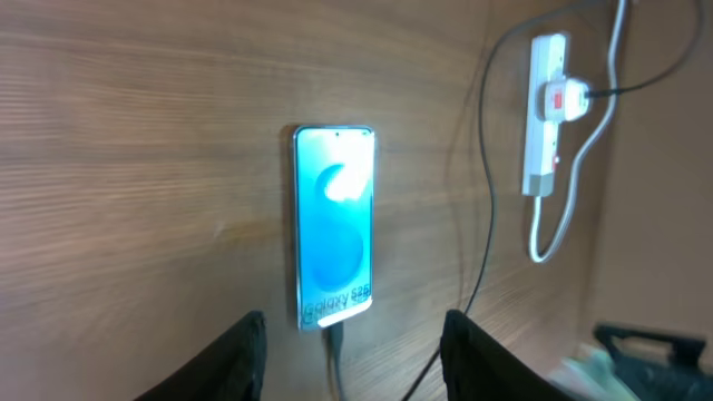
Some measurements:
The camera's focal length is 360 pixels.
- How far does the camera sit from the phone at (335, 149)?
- 25.1 cm.
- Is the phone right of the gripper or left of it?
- Left.
